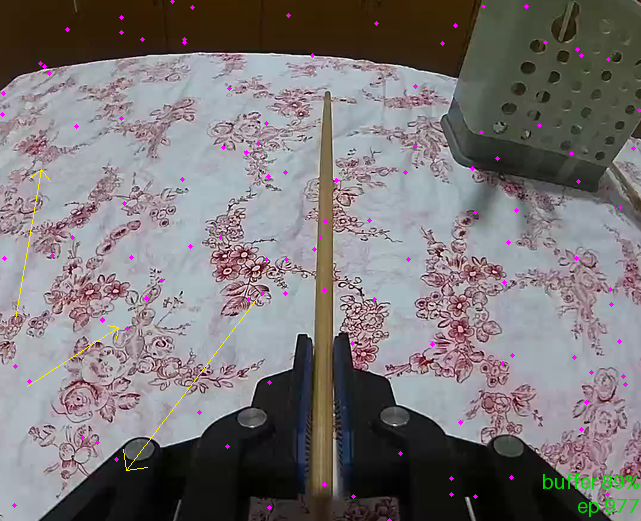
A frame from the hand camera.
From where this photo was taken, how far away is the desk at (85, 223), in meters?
0.158
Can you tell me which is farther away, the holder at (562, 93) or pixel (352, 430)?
holder at (562, 93)
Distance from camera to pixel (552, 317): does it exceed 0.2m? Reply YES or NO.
NO
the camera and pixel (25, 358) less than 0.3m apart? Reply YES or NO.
YES
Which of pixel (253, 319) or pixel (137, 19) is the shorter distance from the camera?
pixel (253, 319)
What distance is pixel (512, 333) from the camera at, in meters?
0.143
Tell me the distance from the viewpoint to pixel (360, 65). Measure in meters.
0.287
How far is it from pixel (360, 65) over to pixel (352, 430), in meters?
0.299
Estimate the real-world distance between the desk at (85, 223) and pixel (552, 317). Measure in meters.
0.234
